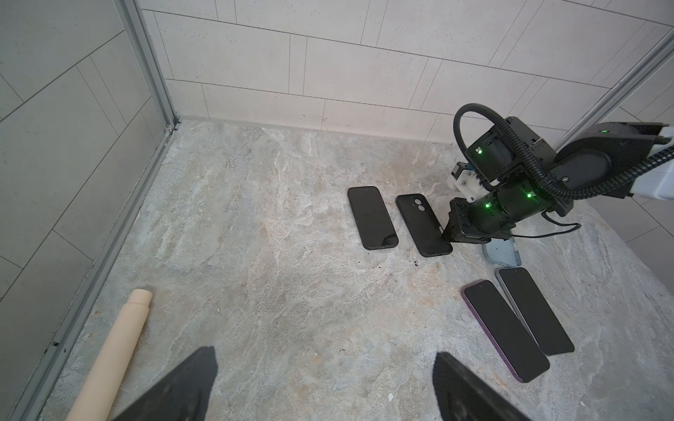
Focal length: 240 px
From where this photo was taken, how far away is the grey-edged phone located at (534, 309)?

~42.7 cm.

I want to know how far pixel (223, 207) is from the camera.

~45.7 cm.

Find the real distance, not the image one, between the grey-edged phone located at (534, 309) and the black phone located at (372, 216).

~33.2 cm.

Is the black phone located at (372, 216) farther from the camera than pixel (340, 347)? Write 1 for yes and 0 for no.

1

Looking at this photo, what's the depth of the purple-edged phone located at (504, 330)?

~39.5 cm.

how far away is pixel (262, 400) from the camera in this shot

~29.8 cm.

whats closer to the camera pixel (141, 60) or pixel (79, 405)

Pixel (79, 405).

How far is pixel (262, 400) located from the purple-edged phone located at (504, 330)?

~39.7 cm.

